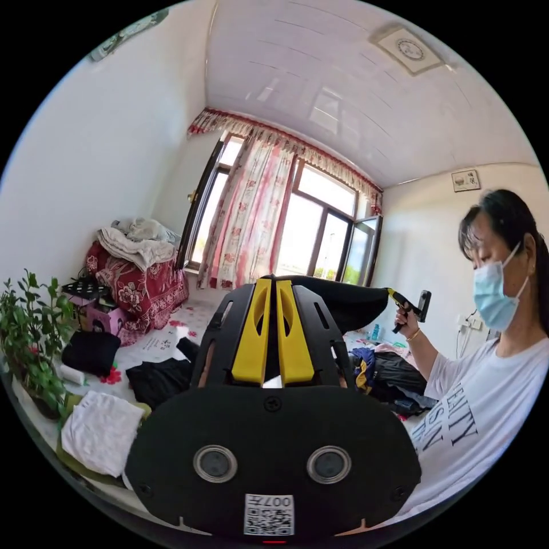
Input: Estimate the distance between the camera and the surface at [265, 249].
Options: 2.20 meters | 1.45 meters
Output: 2.20 meters
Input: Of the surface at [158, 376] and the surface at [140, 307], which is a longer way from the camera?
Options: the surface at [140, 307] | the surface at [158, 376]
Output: the surface at [140, 307]
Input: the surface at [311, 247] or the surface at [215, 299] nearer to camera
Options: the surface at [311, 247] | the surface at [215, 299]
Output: the surface at [215, 299]
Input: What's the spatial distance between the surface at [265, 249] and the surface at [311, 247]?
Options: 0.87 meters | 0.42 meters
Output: 0.87 meters
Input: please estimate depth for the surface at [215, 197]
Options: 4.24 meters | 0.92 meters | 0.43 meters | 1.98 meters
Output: 1.98 meters
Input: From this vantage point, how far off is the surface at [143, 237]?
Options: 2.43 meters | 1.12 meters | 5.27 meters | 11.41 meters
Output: 1.12 meters
